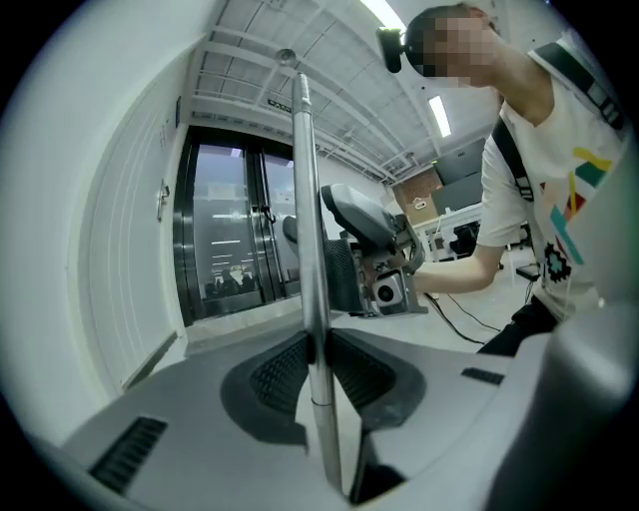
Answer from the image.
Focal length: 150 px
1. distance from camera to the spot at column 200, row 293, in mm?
1211
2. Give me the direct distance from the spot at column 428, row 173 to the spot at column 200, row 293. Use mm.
5802
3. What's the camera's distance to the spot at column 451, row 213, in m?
1.081
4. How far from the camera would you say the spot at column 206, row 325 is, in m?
1.083
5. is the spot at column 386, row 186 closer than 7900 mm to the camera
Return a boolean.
True
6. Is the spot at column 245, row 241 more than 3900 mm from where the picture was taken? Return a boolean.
False
